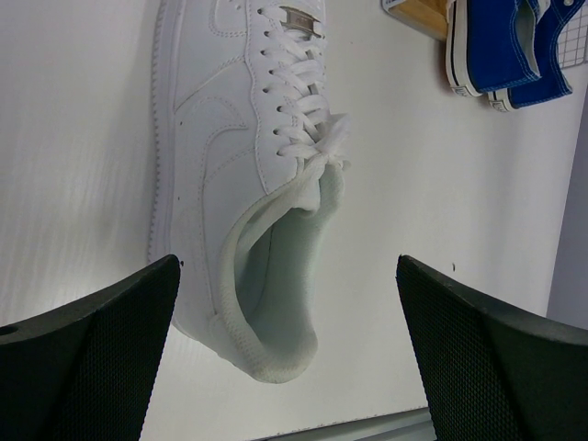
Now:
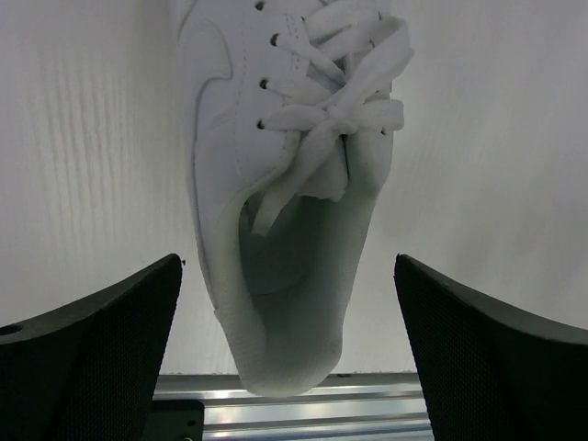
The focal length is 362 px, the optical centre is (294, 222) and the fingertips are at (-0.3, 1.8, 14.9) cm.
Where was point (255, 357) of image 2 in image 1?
[259, 347]
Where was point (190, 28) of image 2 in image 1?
[193, 104]
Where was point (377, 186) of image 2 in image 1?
[338, 203]
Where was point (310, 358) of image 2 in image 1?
[299, 345]
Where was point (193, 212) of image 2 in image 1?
[196, 230]
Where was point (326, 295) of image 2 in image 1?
[297, 298]
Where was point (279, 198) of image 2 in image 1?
[277, 211]
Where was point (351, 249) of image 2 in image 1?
[315, 258]
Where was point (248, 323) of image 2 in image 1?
[245, 322]
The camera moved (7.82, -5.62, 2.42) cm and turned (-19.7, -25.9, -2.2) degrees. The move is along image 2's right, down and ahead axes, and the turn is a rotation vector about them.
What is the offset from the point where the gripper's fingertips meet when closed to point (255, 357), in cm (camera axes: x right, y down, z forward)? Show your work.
Match in image 1: (259, 347)
Lens distortion: small
Corrected for the turn = (259, 347) rotated by (19.7, 25.9, 2.2) degrees = (425, 221)
Parallax in x = 425 - 255 = 170 px
Pixels from centre = 425 - 294 = 131 px
Depth = (focal length × move right - pixels from centre × move ahead) / parallax = (362 × 7.82 - 131 × 2.42) / 170 = (2830.84 - 317.02) / 170 = 2513.82 / 170 = 14.8 cm
Right of the camera = (x - centre x) × depth / focal length = (255 - 294) × 14.8 / 362 = -1.6 cm
Down from the camera = (y - centre y) × depth / focal length = (357 - 222) × 14.8 / 362 = 5.5 cm
From the fingertips = (right, down, depth) - fingertips = (-1.6, 5.5, 14.8) - (-0.3, 1.8, 14.9) = (-1.3, 3.7, -0.1) cm
Between the fingers? no
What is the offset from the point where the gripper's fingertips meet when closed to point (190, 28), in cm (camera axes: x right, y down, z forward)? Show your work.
Match in image 1: (193, 104)
Lens distortion: small
Corrected for the turn = (193, 104) rotated by (19.7, 25.9, 2.2) degrees = (366, -57)
Parallax in x = 366 - 190 = 176 px
Pixels from centre = 366 - 294 = 72 px
Depth = (focal length × move right - pixels from centre × move ahead) / parallax = (362 × 7.82 - 72 × 2.42) / 176 = (2830.84 - 174.24) / 176 = 2656.6 / 176 = 15.1 cm
Right of the camera = (x - centre x) × depth / focal length = (190 - 294) × 15.1 / 362 = -4.3 cm
Down from the camera = (y - centre y) × depth / focal length = (28 - 222) × 15.1 / 362 = -8.1 cm
From the fingertips = (right, down, depth) - fingertips = (-4.3, -8.1, 15.1) - (-0.3, 1.8, 14.9) = (-4.0, -9.9, 0.2) cm
Between the fingers? no
